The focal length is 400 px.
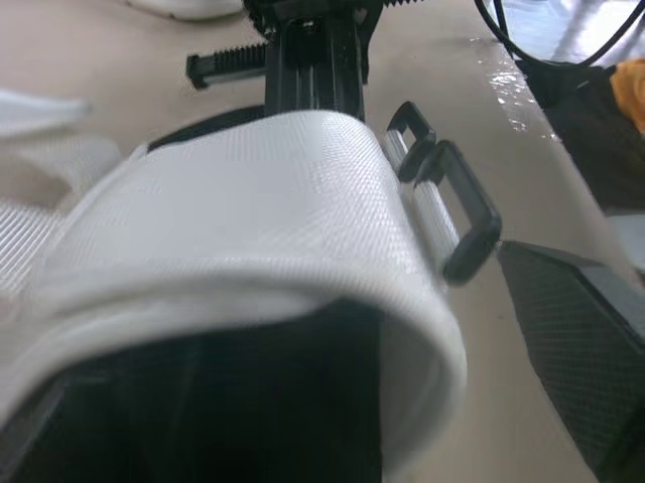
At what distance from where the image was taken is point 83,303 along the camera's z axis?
0.06 m

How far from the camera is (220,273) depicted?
0.186 feet

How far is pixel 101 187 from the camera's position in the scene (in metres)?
0.11

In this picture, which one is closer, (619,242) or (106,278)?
(106,278)

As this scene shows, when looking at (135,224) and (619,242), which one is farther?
(619,242)

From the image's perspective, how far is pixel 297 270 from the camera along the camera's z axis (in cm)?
5.6

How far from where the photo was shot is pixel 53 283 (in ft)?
0.21

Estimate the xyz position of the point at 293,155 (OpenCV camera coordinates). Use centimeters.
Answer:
(-0.6, -1.6, 7.6)

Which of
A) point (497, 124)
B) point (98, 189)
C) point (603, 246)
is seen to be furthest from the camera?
point (497, 124)

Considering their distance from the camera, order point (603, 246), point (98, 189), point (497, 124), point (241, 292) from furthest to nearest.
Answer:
point (497, 124)
point (603, 246)
point (98, 189)
point (241, 292)

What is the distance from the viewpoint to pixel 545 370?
78 millimetres

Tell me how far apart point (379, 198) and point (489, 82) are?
244 millimetres

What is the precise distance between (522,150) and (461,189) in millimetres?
154

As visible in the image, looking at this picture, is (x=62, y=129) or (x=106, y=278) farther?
(x=62, y=129)

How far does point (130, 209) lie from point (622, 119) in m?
0.97

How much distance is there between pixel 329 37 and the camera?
0.14m

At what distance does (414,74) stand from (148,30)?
19.2cm

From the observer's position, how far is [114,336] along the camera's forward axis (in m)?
0.06

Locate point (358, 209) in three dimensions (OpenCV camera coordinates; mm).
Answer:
(6, -5, 67)

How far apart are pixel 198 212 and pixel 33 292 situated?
3.0 centimetres

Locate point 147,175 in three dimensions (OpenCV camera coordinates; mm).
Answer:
(-36, -13, 79)

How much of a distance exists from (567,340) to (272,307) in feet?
0.18

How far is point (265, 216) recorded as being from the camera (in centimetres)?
6.3
